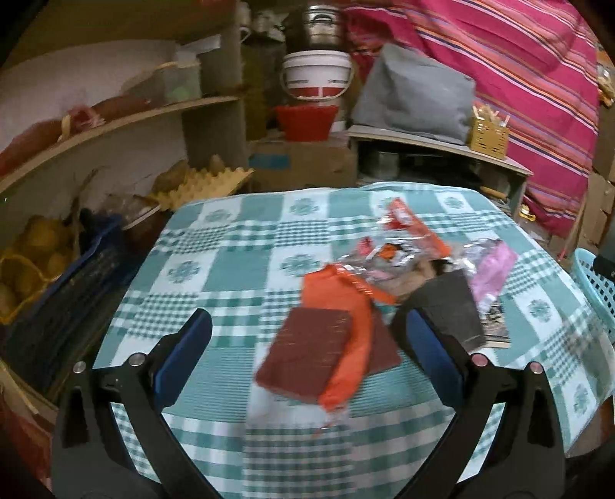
Checking the point at (201, 152) against the point at (276, 440), the farther from the camera turns out to be the point at (201, 152).
The picture puts the point at (236, 167) at a depth of 77.2 centimeters.
The point at (348, 332) is at a depth of 17.5 centimeters.
